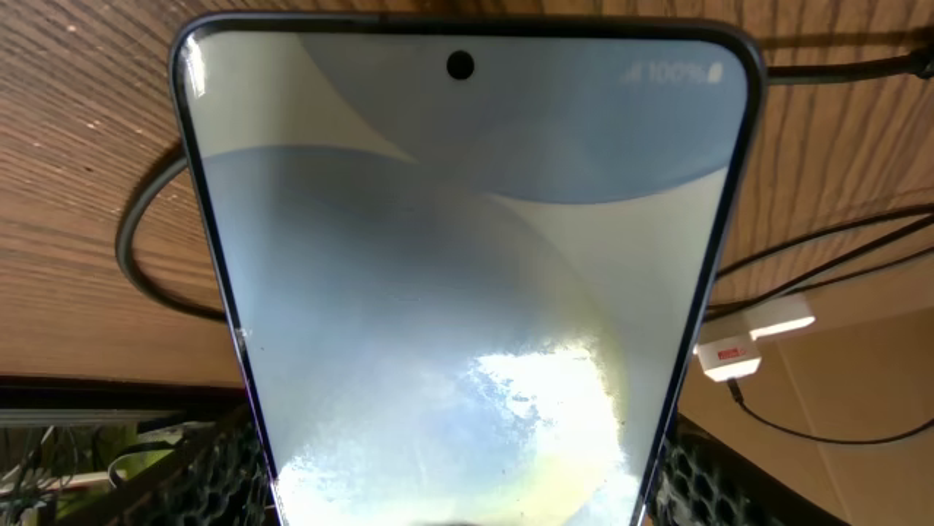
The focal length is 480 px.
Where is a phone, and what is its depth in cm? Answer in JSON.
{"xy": [464, 176], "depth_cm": 6.4}
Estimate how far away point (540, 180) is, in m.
0.065
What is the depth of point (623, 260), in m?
0.070
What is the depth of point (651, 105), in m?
0.060
